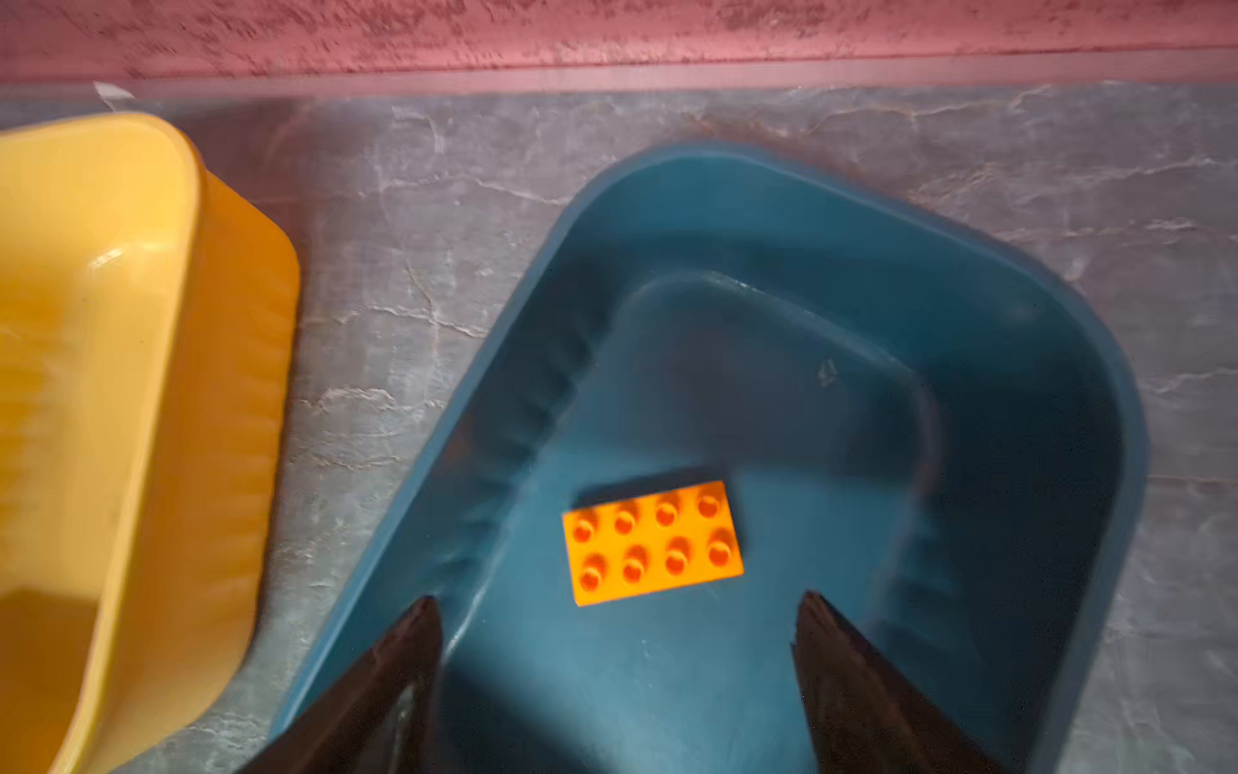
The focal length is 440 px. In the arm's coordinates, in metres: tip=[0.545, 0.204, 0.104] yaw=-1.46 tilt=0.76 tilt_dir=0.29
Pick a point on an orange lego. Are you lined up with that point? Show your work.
Orange lego: at (650, 544)
Going straight down, the gripper lands at: (638, 576)
Offset right in the image ≈ 0.005 m
Offset up in the image ≈ 0.009 m
Image right, in the arm's axes = (cos(yaw), sin(yaw)) = (cos(-1.46), sin(-1.46)) = (0.111, -0.994)
Image up, in the arm's axes = (-sin(yaw), cos(yaw)) = (0.994, 0.111)
Move = offset right · image right + offset up · image up = 0.005 · (0.111, -0.994) + 0.009 · (0.994, 0.111) = (0.010, -0.004) m
Target = tip + move = (0.545, 0.204) + (0.010, -0.004) = (0.555, 0.200) m
Length of the move = √(0.010² + (-0.004)²) = 0.011 m
Lined up (within 0.02 m)? 0.011 < 0.02, so yes
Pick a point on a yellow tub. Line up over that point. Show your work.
Yellow tub: at (148, 272)
Going straight down, the gripper lands at: (638, 576)
Offset right in the image ≈ -0.266 m
Offset up in the image ≈ 0.140 m
Image right, in the arm's axes = (cos(yaw), sin(yaw)) = (cos(-1.46), sin(-1.46)) = (0.111, -0.994)
Image up, in the arm's axes = (-sin(yaw), cos(yaw)) = (0.994, 0.111)
Move = offset right · image right + offset up · image up = -0.266 · (0.111, -0.994) + 0.140 · (0.994, 0.111) = (0.110, 0.280) m
Target = tip + move = (0.545, 0.204) + (0.110, 0.280) = (0.655, 0.484) m
Length of the move = √(0.110² + 0.280²) = 0.301 m
Lined up to begin with (within 0.02 m)? 0.301 ≥ 0.02, so no
